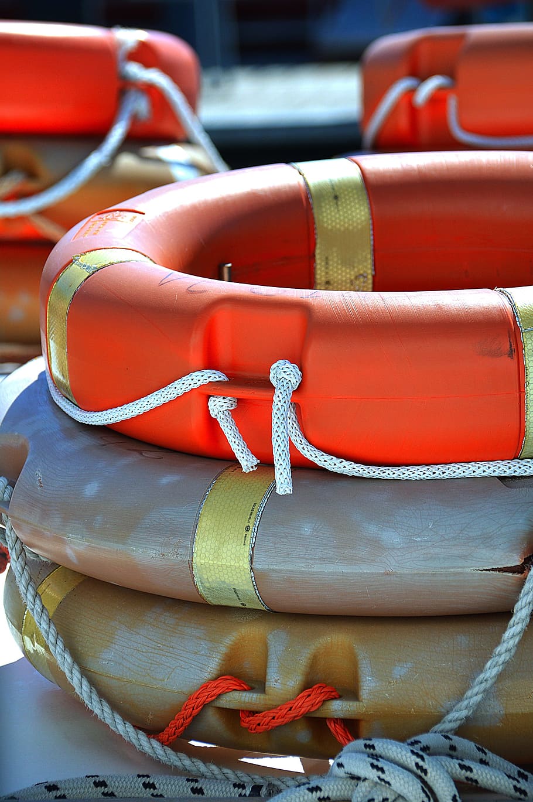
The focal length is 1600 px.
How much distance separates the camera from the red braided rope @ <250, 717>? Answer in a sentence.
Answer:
The distance from the camera to the red braided rope @ <250, 717> is 1.54m.
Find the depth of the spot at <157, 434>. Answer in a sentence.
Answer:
The spot at <157, 434> sits 1.64m from the camera.
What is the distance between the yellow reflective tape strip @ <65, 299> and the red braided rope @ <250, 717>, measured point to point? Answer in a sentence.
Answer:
The vector from the yellow reflective tape strip @ <65, 299> to the red braided rope @ <250, 717> has a length of 0.48m.
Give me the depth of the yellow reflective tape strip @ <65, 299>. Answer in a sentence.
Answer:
The z-distance from the camera to the yellow reflective tape strip @ <65, 299> is 1.68m.
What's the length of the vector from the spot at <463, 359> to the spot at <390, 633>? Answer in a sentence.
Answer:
The segment joining the spot at <463, 359> and the spot at <390, 633> has a length of 0.27m.
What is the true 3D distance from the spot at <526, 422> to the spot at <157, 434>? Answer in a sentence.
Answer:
The spot at <526, 422> and the spot at <157, 434> are 0.38m apart.
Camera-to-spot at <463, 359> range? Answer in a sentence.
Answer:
The z-distance from the camera to the spot at <463, 359> is 1.52m.
